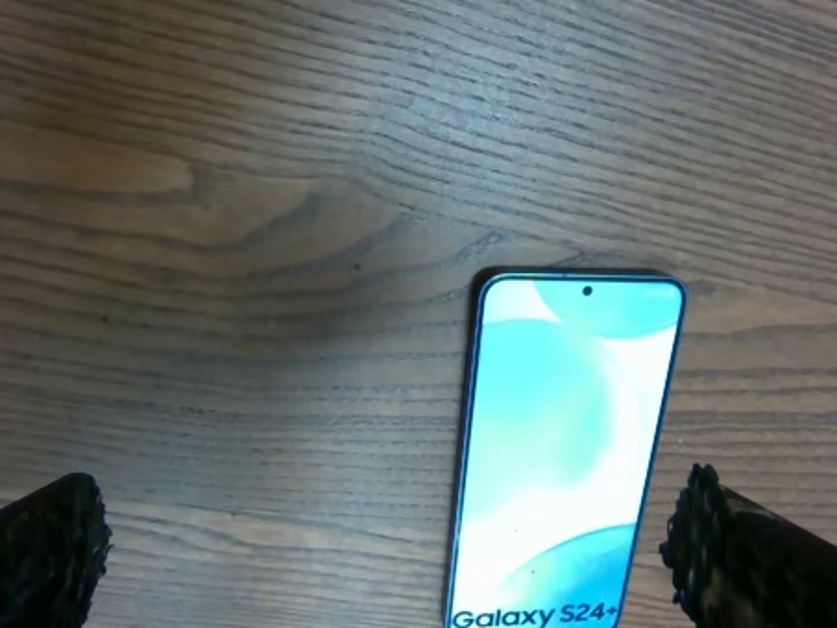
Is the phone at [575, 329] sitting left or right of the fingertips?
right
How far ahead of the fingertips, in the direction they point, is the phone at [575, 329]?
4.3 inches
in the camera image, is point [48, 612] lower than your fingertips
yes
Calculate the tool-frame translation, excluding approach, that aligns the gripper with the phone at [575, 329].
2.4 inches to the right, 1.1 inches down
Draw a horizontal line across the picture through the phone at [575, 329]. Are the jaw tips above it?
no
